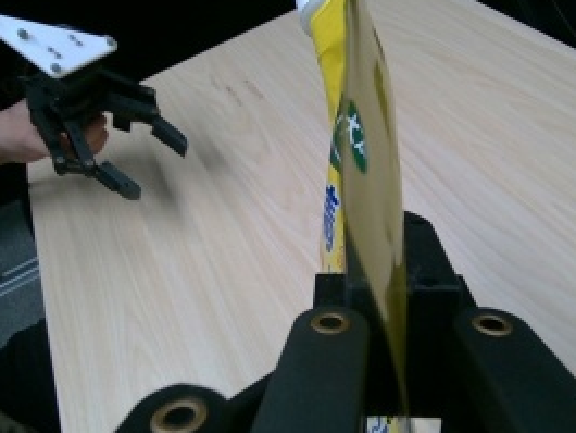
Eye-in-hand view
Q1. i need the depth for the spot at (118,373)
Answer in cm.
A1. Approximately 39.1 centimeters

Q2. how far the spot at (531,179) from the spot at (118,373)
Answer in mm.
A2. Approximately 381 millimeters

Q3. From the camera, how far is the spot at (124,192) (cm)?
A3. Approximately 43.1 centimeters

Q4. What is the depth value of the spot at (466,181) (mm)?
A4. Approximately 413 millimeters

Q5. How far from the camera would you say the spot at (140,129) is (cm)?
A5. Approximately 60.4 centimeters

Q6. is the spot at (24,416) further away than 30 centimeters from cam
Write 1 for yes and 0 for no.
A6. 1

